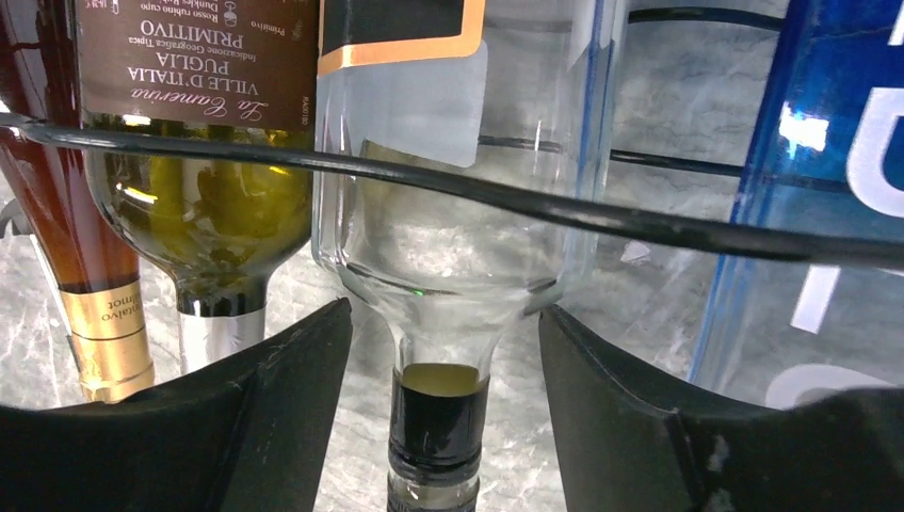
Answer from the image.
you're the gripper. is the black-and-gold label @ x=374, y=31 less than 6 inches from your fingertips? True or false?
=> True
